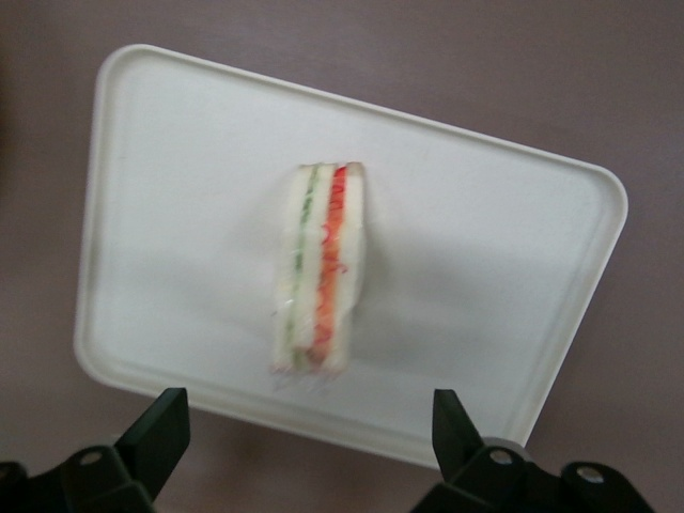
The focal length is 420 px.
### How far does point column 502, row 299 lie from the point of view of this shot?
Approximately 0.319 metres.

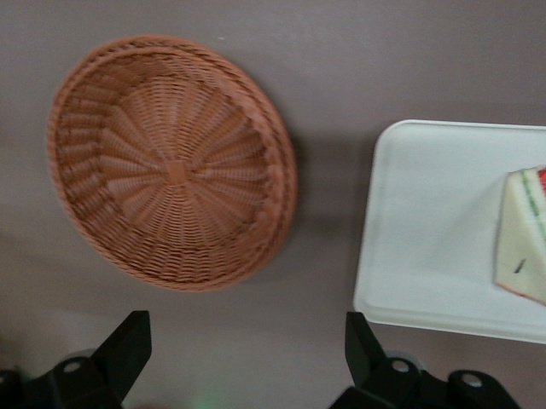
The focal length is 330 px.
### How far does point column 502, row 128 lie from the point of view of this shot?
Approximately 0.342 metres.

